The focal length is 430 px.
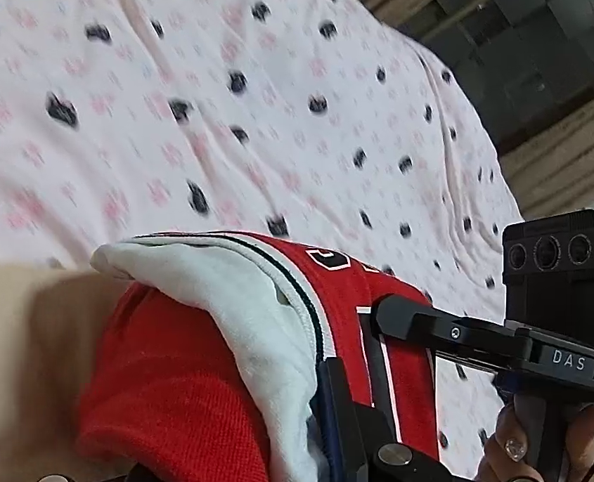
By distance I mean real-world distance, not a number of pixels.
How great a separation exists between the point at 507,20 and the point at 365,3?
0.73m

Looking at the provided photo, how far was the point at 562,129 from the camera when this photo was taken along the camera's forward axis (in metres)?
1.96

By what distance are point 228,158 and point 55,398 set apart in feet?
1.11

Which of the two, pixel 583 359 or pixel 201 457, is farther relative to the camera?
pixel 583 359

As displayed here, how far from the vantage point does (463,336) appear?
0.17 meters

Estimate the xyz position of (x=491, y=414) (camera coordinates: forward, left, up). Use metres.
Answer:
(0.675, -0.352, -0.308)

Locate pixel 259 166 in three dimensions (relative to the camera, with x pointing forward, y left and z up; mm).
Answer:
(506, 44, 88)

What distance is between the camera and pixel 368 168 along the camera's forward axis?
0.75 metres

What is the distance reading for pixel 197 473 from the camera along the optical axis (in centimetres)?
6.8

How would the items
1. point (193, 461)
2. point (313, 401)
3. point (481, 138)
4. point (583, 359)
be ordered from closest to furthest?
point (193, 461) < point (313, 401) < point (583, 359) < point (481, 138)

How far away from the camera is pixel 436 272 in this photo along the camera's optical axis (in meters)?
0.81

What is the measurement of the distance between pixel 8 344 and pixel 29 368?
0.01 meters

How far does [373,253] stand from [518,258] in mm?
385

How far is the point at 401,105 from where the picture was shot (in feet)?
2.50

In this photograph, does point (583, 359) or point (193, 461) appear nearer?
point (193, 461)

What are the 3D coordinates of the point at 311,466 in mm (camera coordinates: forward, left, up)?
(79, -3, -46)

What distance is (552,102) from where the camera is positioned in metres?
1.97

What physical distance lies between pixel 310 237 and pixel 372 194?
0.876ft

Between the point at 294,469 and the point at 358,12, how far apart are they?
795mm

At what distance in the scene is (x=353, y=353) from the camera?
5.97 inches

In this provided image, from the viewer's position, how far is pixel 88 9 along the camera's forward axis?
38.2 cm

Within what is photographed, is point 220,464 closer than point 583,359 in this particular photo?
Yes

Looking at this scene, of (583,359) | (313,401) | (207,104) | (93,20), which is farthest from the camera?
(207,104)
